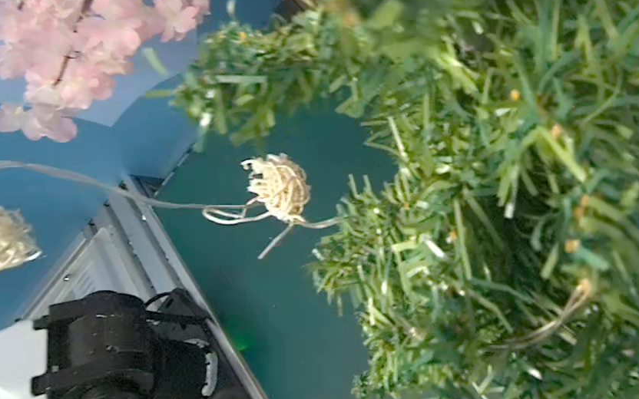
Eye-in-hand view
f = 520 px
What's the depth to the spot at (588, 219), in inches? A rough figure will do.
3 inches from the camera.
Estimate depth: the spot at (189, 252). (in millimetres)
Somewhere near 664 millimetres.
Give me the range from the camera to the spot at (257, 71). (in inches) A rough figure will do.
The camera is 6 inches from the spot at (257, 71).
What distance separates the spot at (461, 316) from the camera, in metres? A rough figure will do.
About 0.15 metres from the camera.
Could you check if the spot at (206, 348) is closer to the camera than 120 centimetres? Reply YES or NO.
YES
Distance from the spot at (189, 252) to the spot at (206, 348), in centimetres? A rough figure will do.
They're about 13 centimetres apart.
